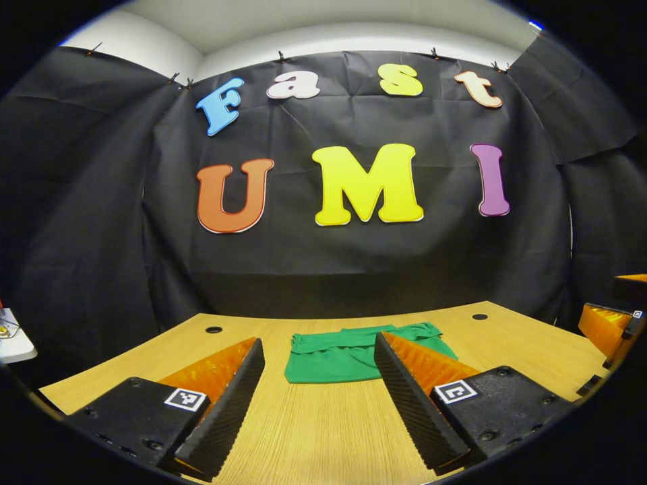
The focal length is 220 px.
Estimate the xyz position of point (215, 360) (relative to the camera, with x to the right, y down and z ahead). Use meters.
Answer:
(-0.061, 0.075, 0.094)

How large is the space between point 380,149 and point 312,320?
669 mm

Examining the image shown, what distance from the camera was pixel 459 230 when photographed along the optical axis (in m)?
0.609

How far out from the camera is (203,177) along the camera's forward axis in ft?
2.211

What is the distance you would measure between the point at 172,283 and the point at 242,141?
0.659 metres

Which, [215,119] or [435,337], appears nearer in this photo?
[435,337]

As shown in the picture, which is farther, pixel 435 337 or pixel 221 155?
pixel 221 155

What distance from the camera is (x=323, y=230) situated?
66.4 centimetres

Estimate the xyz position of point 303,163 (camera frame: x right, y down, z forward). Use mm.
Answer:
(-67, -302, 679)

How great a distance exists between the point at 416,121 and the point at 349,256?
1.982 feet

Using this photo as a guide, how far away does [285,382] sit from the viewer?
337 millimetres

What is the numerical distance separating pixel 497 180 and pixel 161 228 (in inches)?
49.00

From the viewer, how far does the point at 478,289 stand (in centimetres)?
63.3

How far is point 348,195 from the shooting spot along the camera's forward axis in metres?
0.654

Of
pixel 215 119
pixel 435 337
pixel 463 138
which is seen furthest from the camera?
pixel 215 119

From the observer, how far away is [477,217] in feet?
1.959

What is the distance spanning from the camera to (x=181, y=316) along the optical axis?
0.660m

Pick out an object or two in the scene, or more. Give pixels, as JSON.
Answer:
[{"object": "table", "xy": [324, 432]}]
